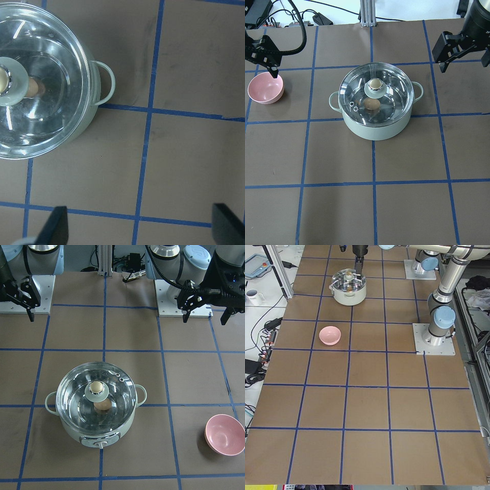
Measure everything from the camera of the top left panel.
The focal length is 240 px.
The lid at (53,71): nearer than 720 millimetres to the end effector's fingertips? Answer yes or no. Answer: yes
